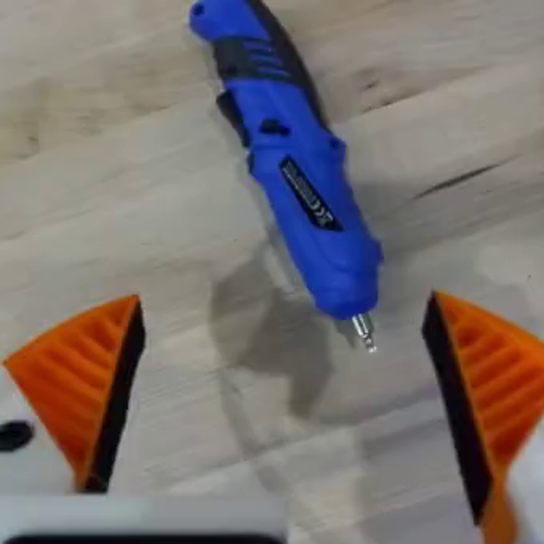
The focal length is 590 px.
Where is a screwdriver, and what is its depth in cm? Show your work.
Position in the image: (266, 103)
Edge pixels: (262, 187), (344, 147)
Span in pixels = √((344 − 262)² + (187 − 147)²) = 91 px
True span ≈ 5.3 cm
Distance = focal length × true span ÷ span in pixels = 590 × 5.3 ÷ 91 = 34.4 cm
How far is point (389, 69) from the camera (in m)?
0.36
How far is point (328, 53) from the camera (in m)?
0.37
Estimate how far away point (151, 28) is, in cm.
37.4
